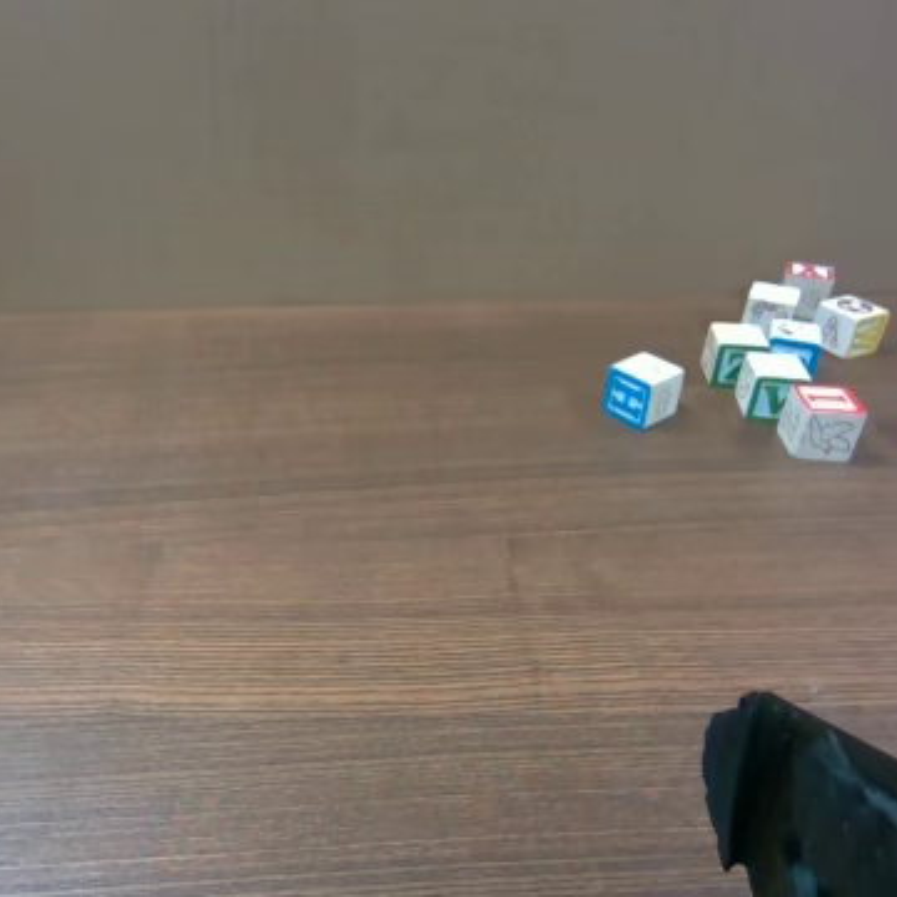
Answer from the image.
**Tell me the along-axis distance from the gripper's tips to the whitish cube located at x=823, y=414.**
31.8 cm

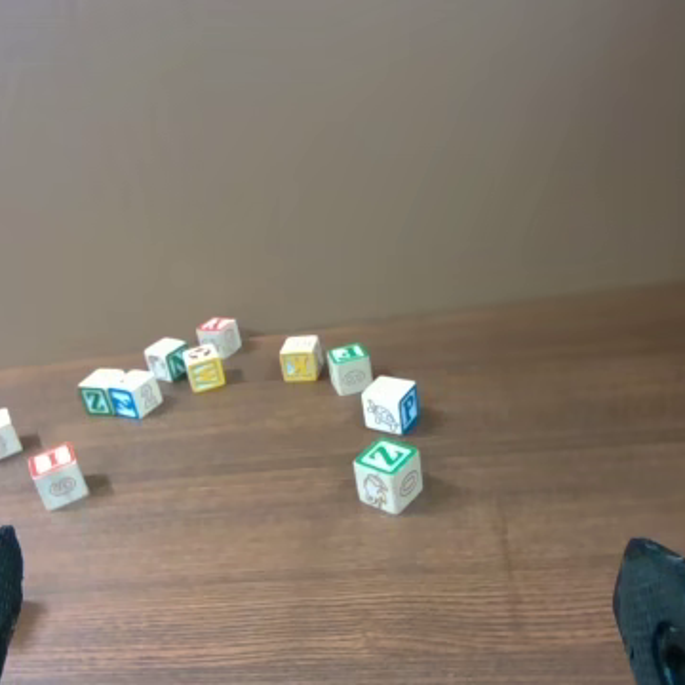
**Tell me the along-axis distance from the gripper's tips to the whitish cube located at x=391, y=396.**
31.0 cm

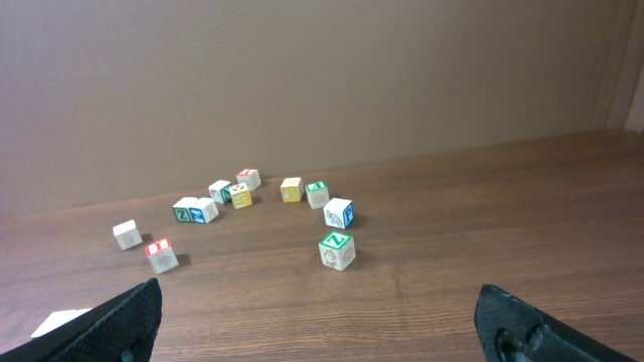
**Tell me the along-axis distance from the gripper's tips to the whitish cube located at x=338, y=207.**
31.6 cm

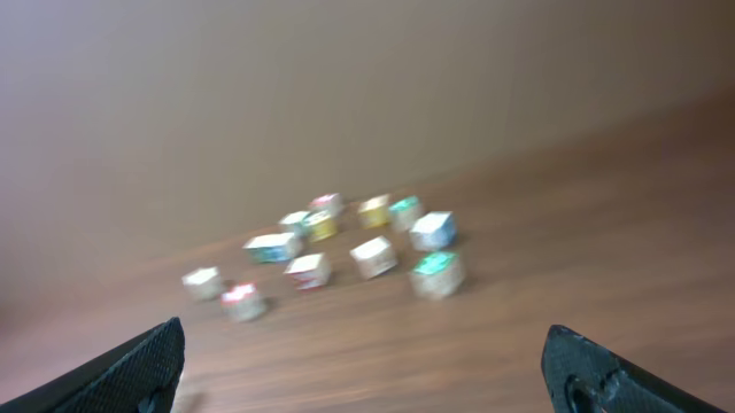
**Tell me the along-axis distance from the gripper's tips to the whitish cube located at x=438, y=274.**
22.7 cm

